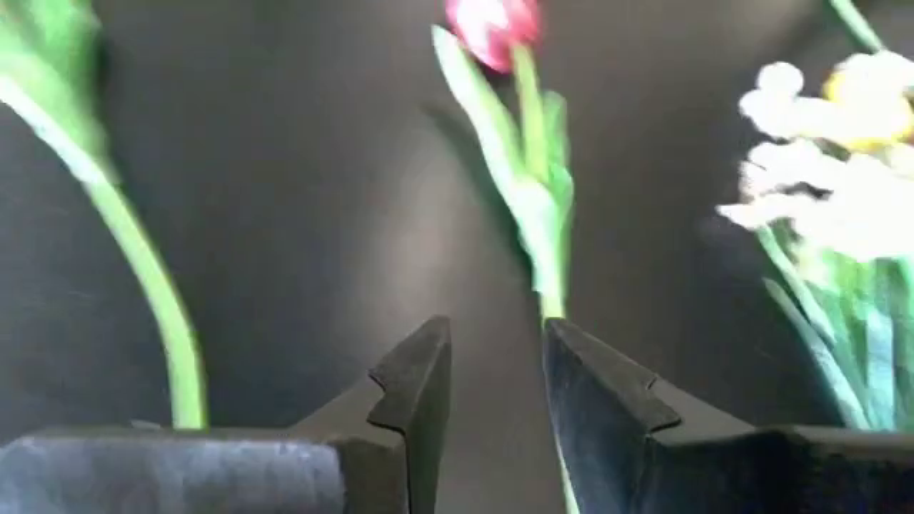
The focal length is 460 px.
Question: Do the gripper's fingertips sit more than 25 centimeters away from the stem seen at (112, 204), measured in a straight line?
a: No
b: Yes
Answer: a

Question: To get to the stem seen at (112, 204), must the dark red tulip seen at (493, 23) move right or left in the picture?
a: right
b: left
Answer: b

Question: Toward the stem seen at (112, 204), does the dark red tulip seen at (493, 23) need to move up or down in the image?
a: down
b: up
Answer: a

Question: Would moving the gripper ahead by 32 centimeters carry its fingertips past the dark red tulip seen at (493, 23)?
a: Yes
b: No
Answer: a

